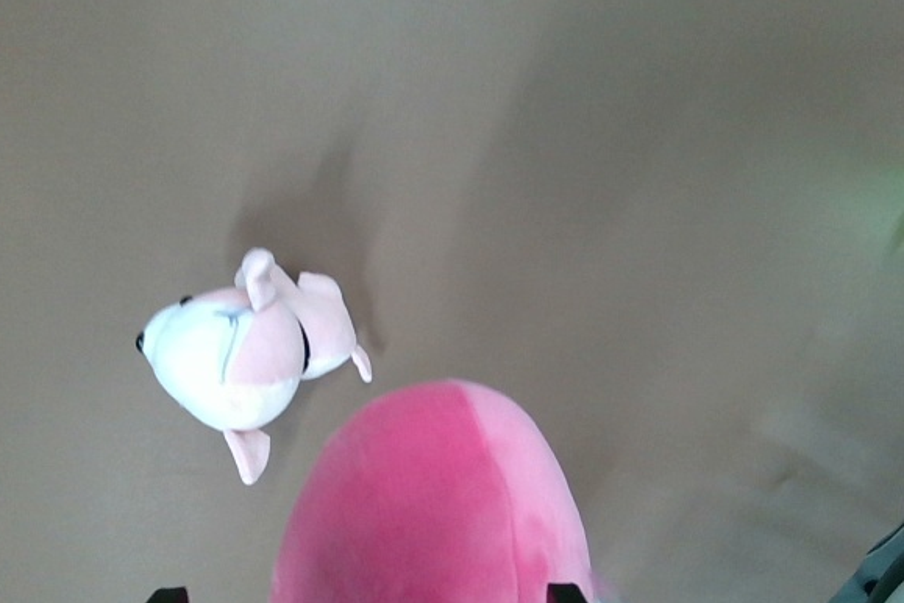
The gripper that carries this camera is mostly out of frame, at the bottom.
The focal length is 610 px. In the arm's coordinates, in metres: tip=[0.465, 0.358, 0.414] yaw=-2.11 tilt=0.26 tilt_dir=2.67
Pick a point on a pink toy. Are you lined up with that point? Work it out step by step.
Pink toy: pixel (433, 527)
Spot straight below the gripper: (374, 439)
Error right in the picture ≈ 0.021 m
Error up in the picture ≈ -0.014 m
Picture right, in the arm's axes = (cos(yaw), sin(yaw)) = (cos(-2.11), sin(-2.11)) = (-0.513, -0.858)
Picture up, in the arm's axes = (-sin(yaw), cos(yaw)) = (0.858, -0.513)
Move = error right × picture right + error up × picture up = 0.021 × (-0.513, -0.858) + (-0.014) × (0.858, -0.513) = (-0.023, -0.011) m
New position = tip + move = (0.465, 0.358) + (-0.023, -0.011) = (0.442, 0.347) m
Distance to move = √((-0.023)² + (-0.011)²) = 0.025 m
Lined up (within 0.02 m)? 0.025 ≥ 0.02, so no
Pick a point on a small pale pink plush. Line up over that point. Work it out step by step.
Small pale pink plush: pixel (233, 352)
Spot straight below the gripper: (374, 439)
Error right in the picture ≈ -0.099 m
Error up in the picture ≈ -0.018 m, after correcting for the viewing angle (in raw pixels, the point is above the landing spot)
Picture right, in the arm's axes = (cos(yaw), sin(yaw)) = (cos(-2.11), sin(-2.11)) = (-0.513, -0.858)
Picture up, in the arm's axes = (-sin(yaw), cos(yaw)) = (0.858, -0.513)
Move = error right × picture right + error up × picture up = -0.099 × (-0.513, -0.858) + (-0.018) × (0.858, -0.513) = (0.035, 0.094) m
New position = tip + move = (0.465, 0.358) + (0.035, 0.094) = (0.500, 0.452) m
Distance to move = √(0.035² + 0.094²) = 0.100 m
Lined up to begin with (within 0.02 m)? 0.100 ≥ 0.02, so no
